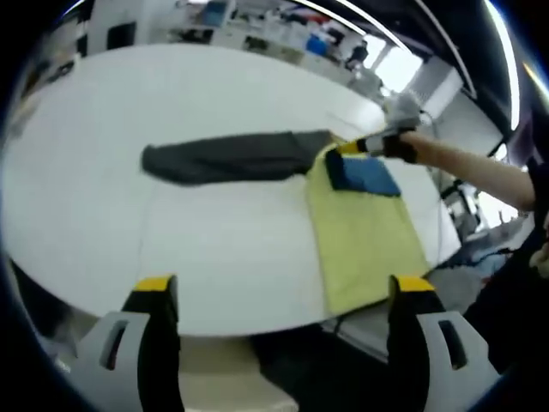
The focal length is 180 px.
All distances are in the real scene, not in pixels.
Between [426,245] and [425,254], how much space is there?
0.045 metres

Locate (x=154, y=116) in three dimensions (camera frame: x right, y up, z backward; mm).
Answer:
(-270, 183, -288)

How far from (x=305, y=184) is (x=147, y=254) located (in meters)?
0.287

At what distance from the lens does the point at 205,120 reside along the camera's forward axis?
334mm

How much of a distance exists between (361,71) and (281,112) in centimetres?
250.6

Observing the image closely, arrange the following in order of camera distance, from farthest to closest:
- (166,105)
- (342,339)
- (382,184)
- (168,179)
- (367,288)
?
(382,184), (166,105), (367,288), (168,179), (342,339)

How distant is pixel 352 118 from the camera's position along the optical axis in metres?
0.677

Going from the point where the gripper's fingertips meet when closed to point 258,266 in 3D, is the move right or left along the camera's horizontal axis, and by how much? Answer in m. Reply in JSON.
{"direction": "left", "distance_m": 0.028}

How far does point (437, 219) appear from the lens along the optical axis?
0.556 m

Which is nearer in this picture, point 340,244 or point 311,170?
point 340,244

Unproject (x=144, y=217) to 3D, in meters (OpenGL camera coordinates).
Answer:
(-0.185, -0.021, -0.195)

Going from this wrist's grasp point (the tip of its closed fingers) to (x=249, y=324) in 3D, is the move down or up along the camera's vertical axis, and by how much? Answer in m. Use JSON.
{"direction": "down", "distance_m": 0.096}

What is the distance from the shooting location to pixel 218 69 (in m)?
0.502

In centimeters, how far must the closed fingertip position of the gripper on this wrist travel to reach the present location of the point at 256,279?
10.9

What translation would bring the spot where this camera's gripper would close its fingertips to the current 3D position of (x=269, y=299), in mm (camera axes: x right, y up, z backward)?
(-12, -74, -84)

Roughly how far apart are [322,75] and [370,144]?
7.932ft

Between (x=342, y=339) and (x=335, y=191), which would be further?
(x=335, y=191)

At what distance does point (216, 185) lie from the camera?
26.7cm

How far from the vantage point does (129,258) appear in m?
0.159

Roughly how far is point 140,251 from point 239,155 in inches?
8.92

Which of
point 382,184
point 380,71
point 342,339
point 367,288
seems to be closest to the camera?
point 342,339

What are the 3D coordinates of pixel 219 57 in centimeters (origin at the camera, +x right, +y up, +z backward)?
(-27.6, 63.6, -58.4)

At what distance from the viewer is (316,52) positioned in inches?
71.53

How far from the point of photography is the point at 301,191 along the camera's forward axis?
328mm

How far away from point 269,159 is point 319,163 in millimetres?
118

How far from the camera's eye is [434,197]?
2.183 feet
